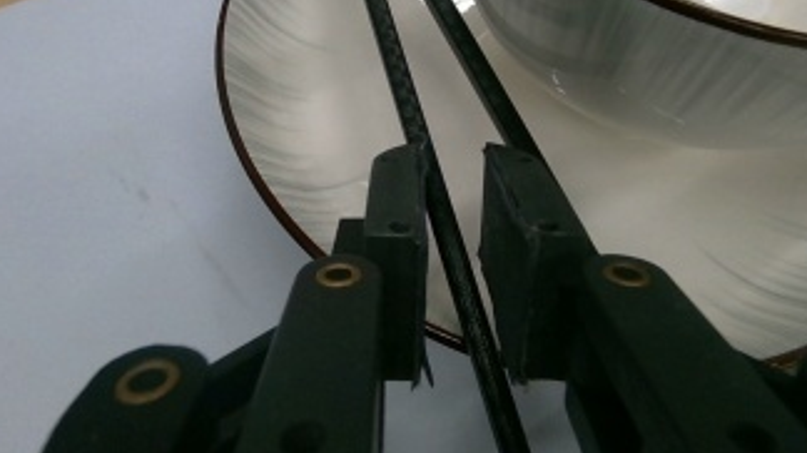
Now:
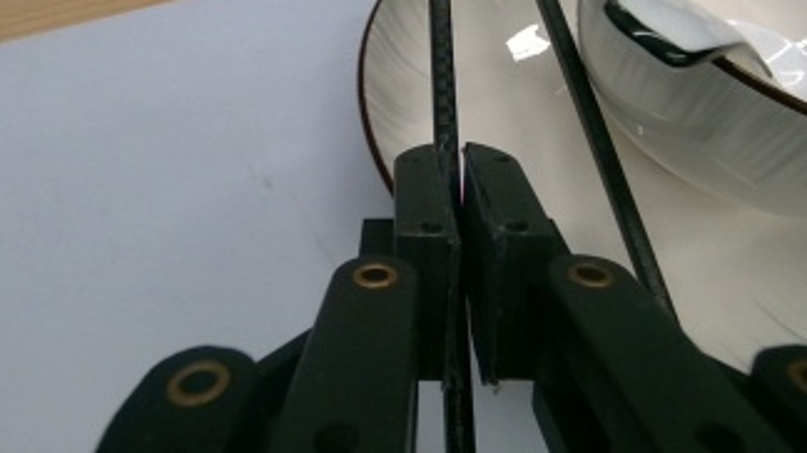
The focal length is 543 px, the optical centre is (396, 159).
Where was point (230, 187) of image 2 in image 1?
[99, 206]
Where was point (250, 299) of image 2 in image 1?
[128, 335]
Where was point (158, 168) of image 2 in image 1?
[13, 195]
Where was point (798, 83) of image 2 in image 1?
out of view
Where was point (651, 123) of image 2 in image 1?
[552, 63]
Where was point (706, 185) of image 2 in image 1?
[628, 127]
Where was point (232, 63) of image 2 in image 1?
[96, 62]
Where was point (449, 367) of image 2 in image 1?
on the gripper
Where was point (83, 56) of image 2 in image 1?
out of view
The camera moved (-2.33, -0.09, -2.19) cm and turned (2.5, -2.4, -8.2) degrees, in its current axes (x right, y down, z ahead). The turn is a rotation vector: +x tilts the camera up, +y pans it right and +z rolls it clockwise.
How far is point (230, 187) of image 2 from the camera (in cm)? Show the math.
Match in image 1: (99, 206)
Lens distortion: small
Corrected for the turn = (99, 206) rotated by (-2.5, 2.4, 8.2) degrees = (122, 188)
Disparity in x = 122 - 230 = -108 px
Pixels from centre = 122 - 396 = -274 px
Depth = (focal length · move right - pixels from centre · move ahead) / disparity = (543 · (-2.33) - (-274) · (-2.19)) / (-108) = (-1265.19 - 600.06) / (-108) = -1865.25 / (-108) = 17.3 cm
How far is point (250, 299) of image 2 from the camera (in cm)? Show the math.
Match in image 1: (128, 335)
Lens distortion: small
Corrected for the turn = (128, 335) rotated by (-2.5, 2.4, 8.2) degrees = (129, 319)
Disparity in x = 129 - 250 = -121 px
Pixels from centre = 129 - 396 = -267 px
Depth = (focal length · move right - pixels from centre · move ahead) / disparity = (543 · (-2.33) - (-267) · (-2.19)) / (-121) = (-1265.19 - 584.73) / (-121) = -1849.92 / (-121) = 15.3 cm
